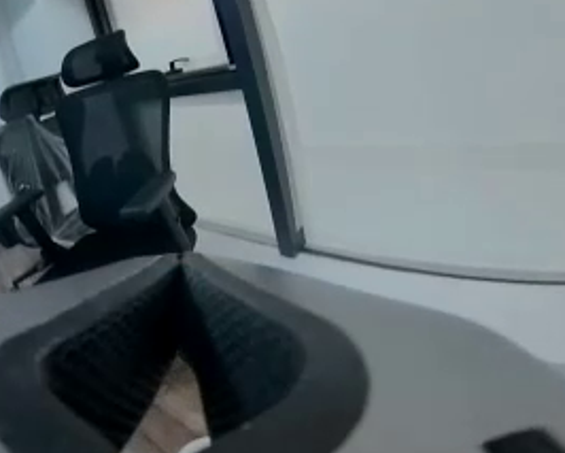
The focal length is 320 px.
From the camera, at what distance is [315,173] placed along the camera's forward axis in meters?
1.35

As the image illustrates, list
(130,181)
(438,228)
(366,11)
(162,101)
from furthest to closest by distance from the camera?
(438,228) → (130,181) → (162,101) → (366,11)

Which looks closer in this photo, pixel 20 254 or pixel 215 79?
pixel 215 79

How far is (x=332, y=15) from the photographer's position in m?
0.92

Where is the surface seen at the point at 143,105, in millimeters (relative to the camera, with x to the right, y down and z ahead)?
(-491, -416, 1017)

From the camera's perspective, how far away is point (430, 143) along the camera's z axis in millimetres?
1066

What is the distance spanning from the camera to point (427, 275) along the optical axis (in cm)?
133.0

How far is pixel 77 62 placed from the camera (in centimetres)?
95.2

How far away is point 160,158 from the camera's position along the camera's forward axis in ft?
3.56

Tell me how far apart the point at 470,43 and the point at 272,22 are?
65.8 centimetres

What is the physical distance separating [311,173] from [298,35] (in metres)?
0.56

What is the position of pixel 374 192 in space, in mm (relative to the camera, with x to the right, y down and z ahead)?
(351, -116, 1277)

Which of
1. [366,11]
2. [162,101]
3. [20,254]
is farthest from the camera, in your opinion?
[20,254]

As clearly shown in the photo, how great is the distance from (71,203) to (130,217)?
0.96m

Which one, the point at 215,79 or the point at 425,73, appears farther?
the point at 215,79

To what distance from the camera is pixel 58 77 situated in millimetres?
1045

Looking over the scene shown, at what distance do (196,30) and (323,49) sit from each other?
568 mm

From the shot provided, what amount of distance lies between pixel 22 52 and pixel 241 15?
166.2cm

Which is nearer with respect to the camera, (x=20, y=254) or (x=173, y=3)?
(x=173, y=3)

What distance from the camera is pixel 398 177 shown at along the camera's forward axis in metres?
1.19

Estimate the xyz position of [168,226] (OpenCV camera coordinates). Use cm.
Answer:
(-32.0, 1.2, 91.1)

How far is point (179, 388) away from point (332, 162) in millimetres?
995

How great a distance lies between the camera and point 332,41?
0.98m
